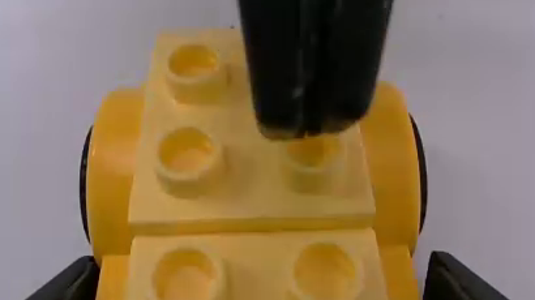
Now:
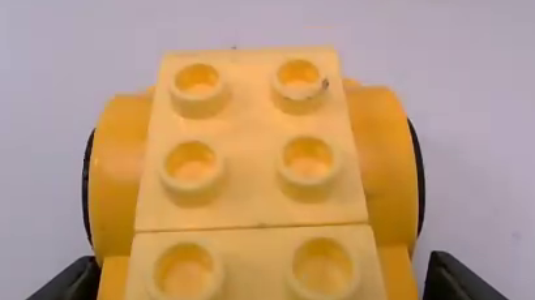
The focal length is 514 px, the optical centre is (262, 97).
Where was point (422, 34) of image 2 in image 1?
[527, 74]
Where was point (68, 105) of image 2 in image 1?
hidden
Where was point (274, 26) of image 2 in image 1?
hidden
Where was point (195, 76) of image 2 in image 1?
moved
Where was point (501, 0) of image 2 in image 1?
out of view
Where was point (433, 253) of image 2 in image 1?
on the gripper
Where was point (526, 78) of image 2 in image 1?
out of view
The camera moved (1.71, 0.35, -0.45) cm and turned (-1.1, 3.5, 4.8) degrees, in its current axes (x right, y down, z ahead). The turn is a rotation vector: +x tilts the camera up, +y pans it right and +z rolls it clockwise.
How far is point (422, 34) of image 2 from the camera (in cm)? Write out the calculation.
In image 1: (527, 74)
Lens distortion: small
Corrected for the turn = (527, 74) rotated by (1.1, -3.5, -4.8) degrees = (486, 45)
Shift in x = 486 - 422 = 64 px
Pixels from centre = 486 - 262 = 224 px
Depth = (focal length * move right - pixels from centre * move ahead) / shift = (514 * 1.71 - 224 * (-0.45)) / 64 = (878.94 - (-100.8)) / 64 = 979.74 / 64 = 15.3 cm
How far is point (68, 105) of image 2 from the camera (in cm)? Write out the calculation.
In image 1: hidden, so can't triangulate
Depth ≈ 13.3 cm
